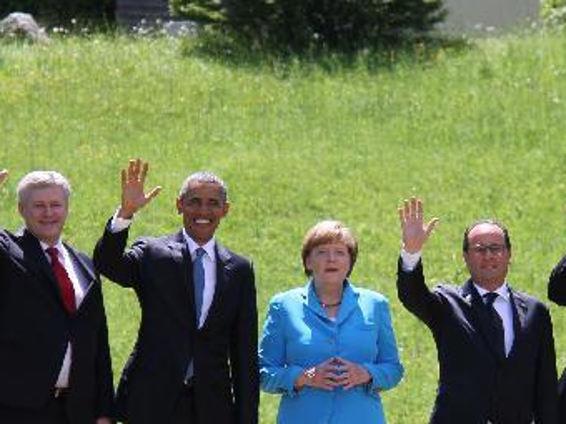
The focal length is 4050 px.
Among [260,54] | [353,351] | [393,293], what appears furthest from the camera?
[260,54]

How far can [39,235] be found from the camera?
1816 cm

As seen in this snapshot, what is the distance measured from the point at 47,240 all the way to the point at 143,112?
27912 mm

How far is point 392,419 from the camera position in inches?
1272

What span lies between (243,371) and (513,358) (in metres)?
1.27

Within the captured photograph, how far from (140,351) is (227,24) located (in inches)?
1404

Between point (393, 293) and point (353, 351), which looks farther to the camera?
point (393, 293)

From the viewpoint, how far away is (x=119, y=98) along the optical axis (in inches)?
1850

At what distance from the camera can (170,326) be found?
18.3 m

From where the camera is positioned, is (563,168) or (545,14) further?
(545,14)

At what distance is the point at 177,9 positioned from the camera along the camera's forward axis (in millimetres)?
55207

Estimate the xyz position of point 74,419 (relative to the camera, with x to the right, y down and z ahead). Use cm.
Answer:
(-93, 92, 1794)

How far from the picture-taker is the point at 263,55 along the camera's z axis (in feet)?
169

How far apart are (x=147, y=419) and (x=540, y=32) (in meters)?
37.9

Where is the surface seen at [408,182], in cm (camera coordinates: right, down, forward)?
(128, -31, 4132)

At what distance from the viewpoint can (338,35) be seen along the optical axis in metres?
53.1

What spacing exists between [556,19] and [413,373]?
75.9 feet

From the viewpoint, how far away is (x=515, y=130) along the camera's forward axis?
4444cm

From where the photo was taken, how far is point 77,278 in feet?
60.2

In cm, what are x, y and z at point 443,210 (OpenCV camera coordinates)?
(158, -2, 3987)

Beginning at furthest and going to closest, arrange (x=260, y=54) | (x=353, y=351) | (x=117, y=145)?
(x=260, y=54) → (x=117, y=145) → (x=353, y=351)

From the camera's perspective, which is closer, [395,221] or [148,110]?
[395,221]

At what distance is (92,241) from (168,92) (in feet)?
32.9
